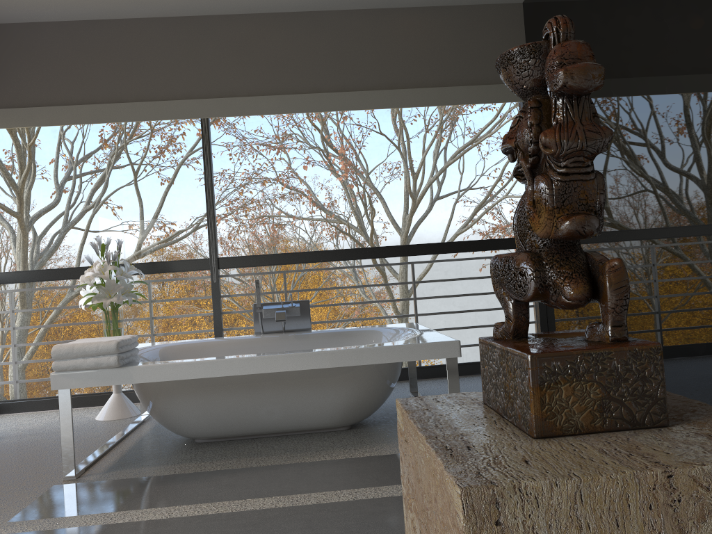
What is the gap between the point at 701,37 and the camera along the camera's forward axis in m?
2.86

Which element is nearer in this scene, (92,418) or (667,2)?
(667,2)

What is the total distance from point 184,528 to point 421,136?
18.5 feet

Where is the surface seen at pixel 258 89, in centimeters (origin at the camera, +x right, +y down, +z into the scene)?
(-77, -136, 488)

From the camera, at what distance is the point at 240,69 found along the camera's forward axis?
16.0 feet

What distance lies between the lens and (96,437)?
3.70 metres

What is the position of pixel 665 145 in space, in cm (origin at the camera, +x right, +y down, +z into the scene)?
(161, -60, 320)

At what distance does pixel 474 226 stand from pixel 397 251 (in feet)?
7.21

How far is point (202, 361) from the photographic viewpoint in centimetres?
294

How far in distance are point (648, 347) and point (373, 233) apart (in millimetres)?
17185

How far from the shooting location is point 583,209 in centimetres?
56

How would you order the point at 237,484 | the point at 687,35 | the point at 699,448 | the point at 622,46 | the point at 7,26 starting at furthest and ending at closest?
the point at 7,26, the point at 622,46, the point at 687,35, the point at 237,484, the point at 699,448

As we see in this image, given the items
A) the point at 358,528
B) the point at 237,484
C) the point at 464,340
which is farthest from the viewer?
the point at 464,340

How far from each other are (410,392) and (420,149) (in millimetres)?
3512

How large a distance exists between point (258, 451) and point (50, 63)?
353cm

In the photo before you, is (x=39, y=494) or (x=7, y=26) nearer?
(x=39, y=494)

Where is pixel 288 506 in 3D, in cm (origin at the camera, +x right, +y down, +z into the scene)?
(-25, 93, 233)

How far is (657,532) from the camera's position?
43 centimetres

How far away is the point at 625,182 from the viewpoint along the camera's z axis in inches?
143

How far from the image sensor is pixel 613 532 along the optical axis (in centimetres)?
42

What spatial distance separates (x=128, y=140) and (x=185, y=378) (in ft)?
55.3

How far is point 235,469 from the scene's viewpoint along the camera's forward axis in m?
2.85

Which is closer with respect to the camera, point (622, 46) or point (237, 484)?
point (237, 484)
